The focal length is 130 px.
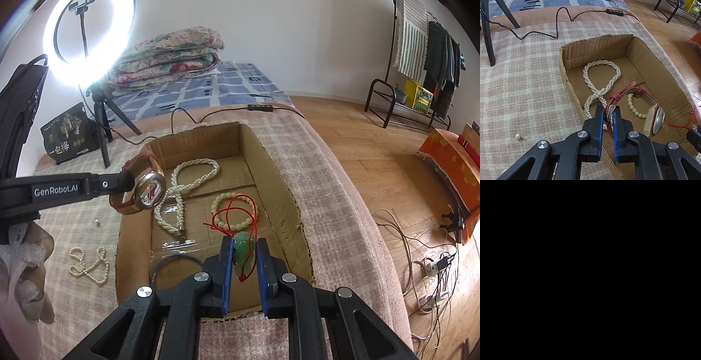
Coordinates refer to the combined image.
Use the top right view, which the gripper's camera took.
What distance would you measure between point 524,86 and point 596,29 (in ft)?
0.782

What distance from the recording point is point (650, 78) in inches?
9.63

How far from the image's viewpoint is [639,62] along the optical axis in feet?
0.841

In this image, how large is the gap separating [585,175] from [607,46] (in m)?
0.232

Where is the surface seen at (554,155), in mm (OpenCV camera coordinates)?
(-23, 41, 70)

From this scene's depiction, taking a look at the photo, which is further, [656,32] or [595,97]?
[656,32]

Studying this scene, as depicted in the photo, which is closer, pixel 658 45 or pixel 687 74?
pixel 658 45

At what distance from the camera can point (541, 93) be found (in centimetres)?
21.3

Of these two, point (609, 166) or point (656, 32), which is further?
point (656, 32)

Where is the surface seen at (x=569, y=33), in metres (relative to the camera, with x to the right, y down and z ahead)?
(-0.057, -0.139, 0.297)

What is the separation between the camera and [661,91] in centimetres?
22.8

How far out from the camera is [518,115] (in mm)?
185

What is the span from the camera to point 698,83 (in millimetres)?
824

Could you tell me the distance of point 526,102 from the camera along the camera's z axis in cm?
19.9

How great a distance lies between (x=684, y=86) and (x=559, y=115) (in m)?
0.308

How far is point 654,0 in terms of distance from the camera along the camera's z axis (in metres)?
1.461

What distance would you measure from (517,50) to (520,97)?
116mm
